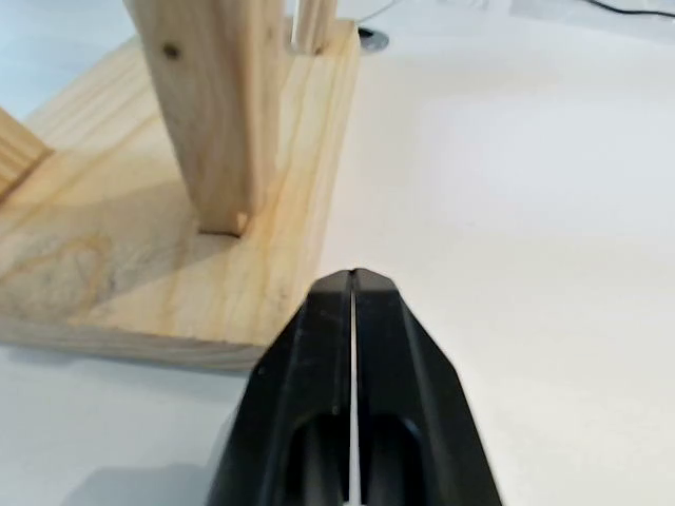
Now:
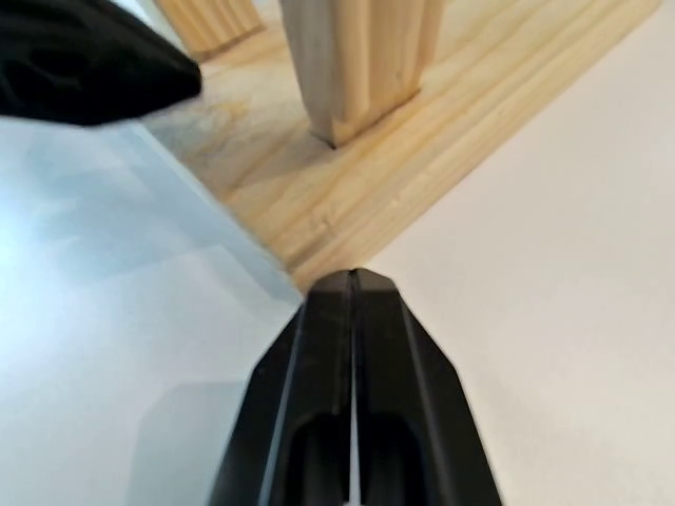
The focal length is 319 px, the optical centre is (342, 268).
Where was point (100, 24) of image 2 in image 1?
out of view
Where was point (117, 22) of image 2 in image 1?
out of view
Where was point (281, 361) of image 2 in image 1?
on the gripper
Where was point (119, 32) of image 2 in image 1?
out of view
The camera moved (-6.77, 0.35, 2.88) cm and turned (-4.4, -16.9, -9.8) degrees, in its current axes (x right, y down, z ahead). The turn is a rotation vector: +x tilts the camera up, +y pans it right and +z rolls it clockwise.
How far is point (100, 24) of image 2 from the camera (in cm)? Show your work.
Same point in image 1: out of view, so can't triangulate
Depth ≈ 7.7 cm
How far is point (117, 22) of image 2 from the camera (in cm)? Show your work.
Same point in image 1: out of view, so can't triangulate
Depth ≈ 7.9 cm
